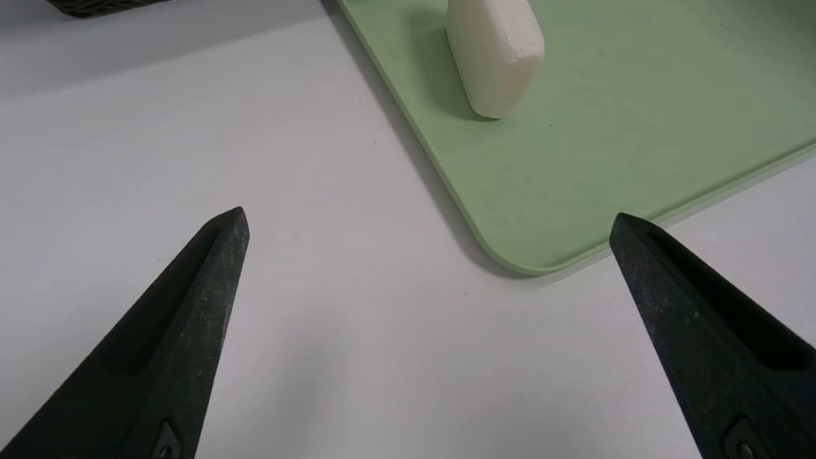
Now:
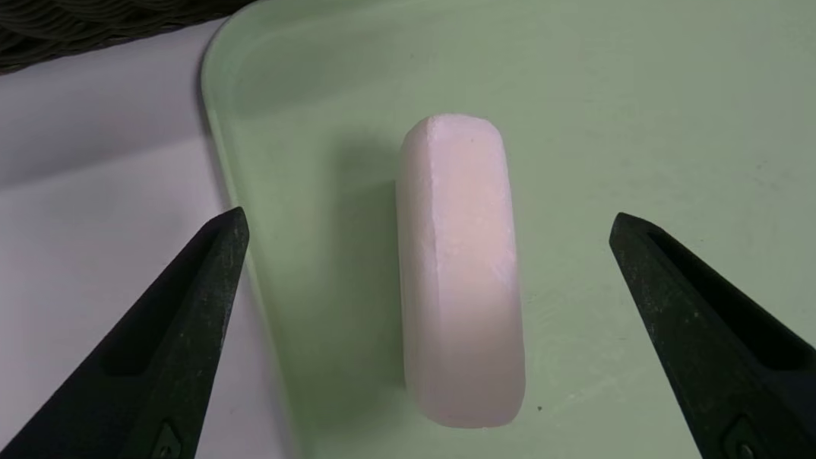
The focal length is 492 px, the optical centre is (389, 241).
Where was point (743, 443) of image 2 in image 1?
on the gripper
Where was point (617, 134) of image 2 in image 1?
[555, 1]
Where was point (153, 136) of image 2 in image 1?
[297, 16]
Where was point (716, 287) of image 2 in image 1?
on the gripper
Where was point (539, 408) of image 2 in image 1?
[550, 124]
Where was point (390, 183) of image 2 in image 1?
[438, 28]
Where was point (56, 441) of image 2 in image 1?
on the gripper
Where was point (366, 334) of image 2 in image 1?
[443, 96]
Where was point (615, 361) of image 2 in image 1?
[585, 101]
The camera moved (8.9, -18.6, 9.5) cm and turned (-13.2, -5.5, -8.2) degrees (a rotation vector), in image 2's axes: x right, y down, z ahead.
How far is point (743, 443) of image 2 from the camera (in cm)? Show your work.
Match in image 1: it moves with the camera, so can't triangulate
Depth: about 7.8 cm
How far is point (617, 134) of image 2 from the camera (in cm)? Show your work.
Match in image 1: (555, 1)
Lens distortion: small
Without the rotation = (555, 1) rotated by (13.2, 5.5, 8.2) degrees = (690, -139)
Shift in y = -139 - 134 = -273 px
Pixels from centre = -139 - 241 = -380 px
Depth = (focal length * move down - pixels from centre * move ahead) / shift = (492 * (-18.6) - (-380) * 9.5) / (-273) = (-9151.2 - (-3610)) / (-273) = -5541.2 / (-273) = 20.3 cm
